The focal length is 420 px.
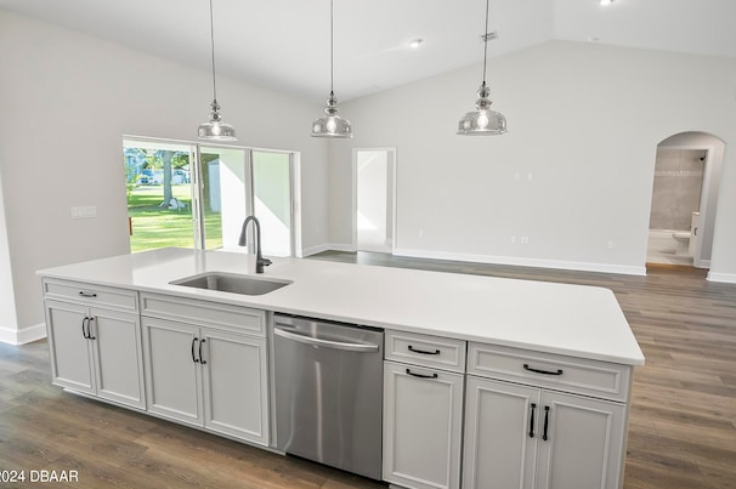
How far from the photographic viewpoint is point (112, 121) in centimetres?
429

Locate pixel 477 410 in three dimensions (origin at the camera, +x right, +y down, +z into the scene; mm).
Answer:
(461, 697, 1776)

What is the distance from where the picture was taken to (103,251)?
434cm

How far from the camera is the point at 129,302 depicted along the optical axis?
2478mm

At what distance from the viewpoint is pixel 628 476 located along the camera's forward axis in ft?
7.10

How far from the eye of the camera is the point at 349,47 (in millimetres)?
5474

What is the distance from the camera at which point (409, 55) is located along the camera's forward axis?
20.4 feet

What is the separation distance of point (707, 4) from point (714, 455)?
471cm

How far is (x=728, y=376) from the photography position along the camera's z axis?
3247 millimetres

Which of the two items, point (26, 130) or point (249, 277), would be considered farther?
point (26, 130)

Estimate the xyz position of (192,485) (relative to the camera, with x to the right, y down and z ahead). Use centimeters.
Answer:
(-86, 118, 208)

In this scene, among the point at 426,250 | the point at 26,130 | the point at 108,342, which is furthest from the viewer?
the point at 426,250

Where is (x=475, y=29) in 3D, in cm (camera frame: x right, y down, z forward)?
(143, -285, 559)

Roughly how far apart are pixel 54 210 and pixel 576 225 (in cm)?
694

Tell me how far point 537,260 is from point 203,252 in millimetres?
5618

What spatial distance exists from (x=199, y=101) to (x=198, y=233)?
65.3 inches

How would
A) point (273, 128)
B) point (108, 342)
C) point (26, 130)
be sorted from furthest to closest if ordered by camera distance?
point (273, 128) > point (26, 130) > point (108, 342)

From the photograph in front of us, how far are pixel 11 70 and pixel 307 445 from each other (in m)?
3.86

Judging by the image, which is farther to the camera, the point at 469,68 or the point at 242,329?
the point at 469,68

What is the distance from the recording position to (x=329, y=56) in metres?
5.62

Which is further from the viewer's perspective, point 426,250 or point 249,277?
point 426,250

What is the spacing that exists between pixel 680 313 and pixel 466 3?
4231 mm

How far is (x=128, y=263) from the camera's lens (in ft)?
9.84
